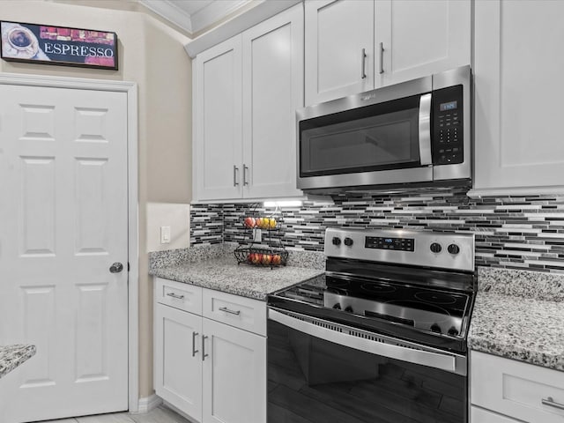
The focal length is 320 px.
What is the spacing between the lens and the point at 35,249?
1989mm

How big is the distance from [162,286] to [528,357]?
1.87 m

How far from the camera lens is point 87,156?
2066 millimetres

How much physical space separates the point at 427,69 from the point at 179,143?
1.67 metres

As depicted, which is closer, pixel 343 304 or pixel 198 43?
pixel 343 304

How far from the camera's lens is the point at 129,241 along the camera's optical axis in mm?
2125

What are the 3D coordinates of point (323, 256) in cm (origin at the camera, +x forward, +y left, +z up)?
(202, -26, -29)

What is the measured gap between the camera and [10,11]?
6.37ft

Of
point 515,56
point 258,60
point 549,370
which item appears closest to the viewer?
point 549,370

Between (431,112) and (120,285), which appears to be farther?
(120,285)

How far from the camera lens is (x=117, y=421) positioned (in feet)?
6.66

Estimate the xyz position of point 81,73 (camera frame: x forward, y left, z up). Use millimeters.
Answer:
(2061, 1289, 887)

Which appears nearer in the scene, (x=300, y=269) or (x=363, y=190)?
(x=363, y=190)

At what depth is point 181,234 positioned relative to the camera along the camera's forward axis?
2336mm

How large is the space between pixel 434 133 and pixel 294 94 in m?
0.81

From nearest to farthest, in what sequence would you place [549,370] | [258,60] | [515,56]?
[549,370] → [515,56] → [258,60]

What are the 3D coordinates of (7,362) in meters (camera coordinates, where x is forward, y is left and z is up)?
(0.73, 0.62, -0.34)

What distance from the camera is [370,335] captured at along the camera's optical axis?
1.14m

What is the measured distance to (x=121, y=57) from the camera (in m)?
2.11

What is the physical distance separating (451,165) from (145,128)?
1.85 meters

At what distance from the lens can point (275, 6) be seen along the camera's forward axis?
5.94ft

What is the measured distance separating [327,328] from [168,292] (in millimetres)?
1184

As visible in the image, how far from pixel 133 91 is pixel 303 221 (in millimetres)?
1418
